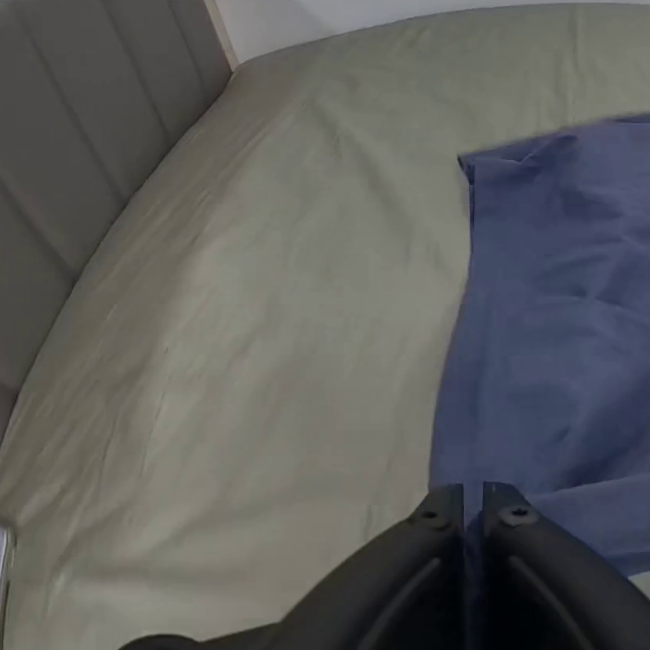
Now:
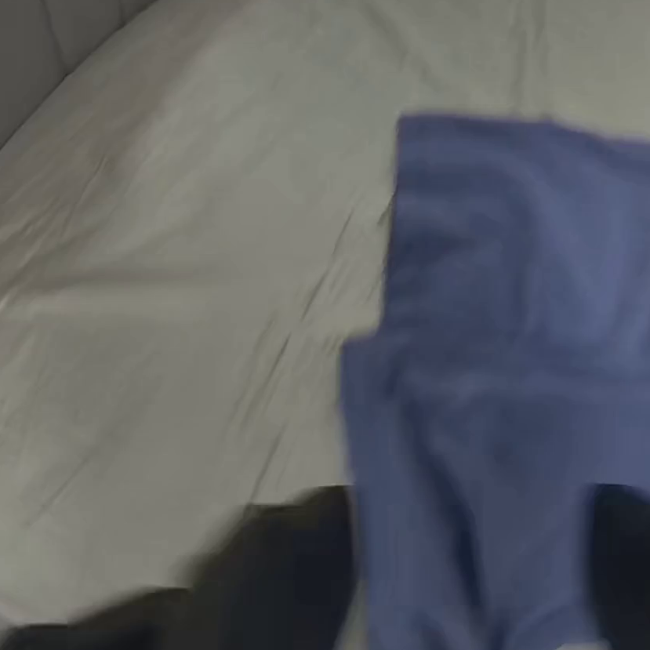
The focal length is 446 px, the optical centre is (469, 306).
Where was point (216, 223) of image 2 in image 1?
[228, 519]
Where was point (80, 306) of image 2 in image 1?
[125, 600]
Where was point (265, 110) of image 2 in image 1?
[259, 351]
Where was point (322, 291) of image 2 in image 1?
hidden
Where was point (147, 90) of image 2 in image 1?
[146, 317]
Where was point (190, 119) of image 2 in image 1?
[187, 364]
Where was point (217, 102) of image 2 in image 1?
[211, 338]
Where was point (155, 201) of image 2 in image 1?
[168, 482]
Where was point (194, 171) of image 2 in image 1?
[198, 444]
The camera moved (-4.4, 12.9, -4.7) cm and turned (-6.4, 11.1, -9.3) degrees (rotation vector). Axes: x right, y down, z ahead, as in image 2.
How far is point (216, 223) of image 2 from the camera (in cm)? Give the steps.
Same point in image 1: (228, 519)
Lens distortion: too large to triangulate
Depth by eye: about 25.1 cm
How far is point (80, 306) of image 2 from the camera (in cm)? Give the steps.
Same point in image 1: (125, 600)
Lens distortion: too large to triangulate
Depth by eye: about 20.4 cm
